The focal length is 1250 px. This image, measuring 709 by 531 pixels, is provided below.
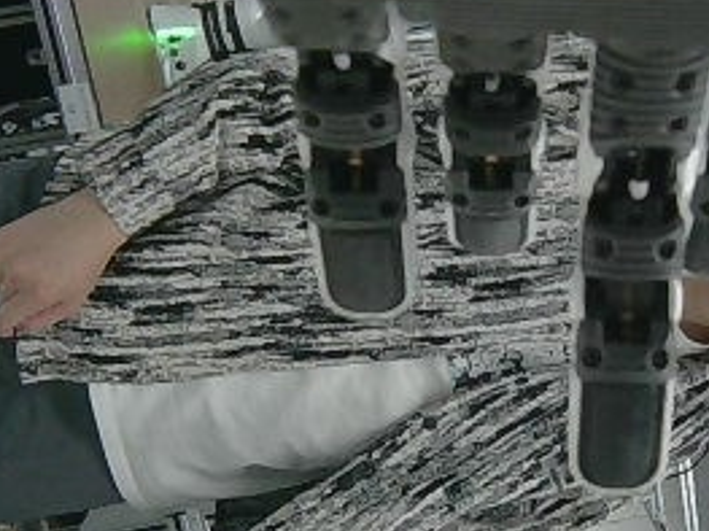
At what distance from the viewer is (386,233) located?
0.206 m

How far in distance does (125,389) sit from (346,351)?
0.232m

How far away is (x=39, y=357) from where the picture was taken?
3.988ft

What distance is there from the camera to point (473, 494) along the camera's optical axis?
1.270 meters

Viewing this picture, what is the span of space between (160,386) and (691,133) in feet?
3.737

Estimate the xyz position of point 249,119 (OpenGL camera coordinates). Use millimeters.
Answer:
(-94, 132, -1164)

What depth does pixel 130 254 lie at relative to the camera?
1.190m

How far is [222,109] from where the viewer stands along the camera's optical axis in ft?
3.820

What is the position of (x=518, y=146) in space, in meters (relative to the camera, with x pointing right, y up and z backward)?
(0.026, 0.019, -0.199)

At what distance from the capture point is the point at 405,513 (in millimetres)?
1267

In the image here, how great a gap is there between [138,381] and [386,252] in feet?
3.468

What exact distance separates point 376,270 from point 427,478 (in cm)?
108.0

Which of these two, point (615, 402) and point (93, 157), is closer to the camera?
point (615, 402)

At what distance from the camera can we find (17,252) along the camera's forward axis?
1112 millimetres

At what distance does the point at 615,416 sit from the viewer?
207 mm

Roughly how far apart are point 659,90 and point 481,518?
1.158m

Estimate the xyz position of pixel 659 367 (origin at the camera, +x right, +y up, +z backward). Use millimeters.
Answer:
(51, -17, -204)

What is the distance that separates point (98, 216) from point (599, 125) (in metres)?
0.991

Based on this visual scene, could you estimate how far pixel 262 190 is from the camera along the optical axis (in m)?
1.173
